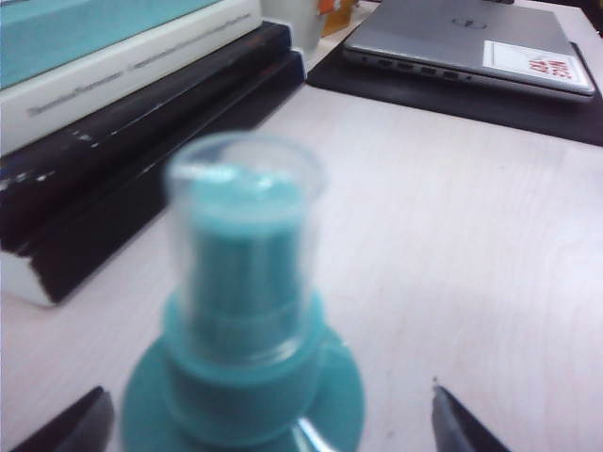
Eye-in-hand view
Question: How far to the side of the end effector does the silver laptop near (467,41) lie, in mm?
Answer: 166 mm to the right

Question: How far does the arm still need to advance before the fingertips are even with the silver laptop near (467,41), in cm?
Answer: 41.1 cm

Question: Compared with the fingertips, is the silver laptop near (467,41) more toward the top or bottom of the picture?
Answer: top

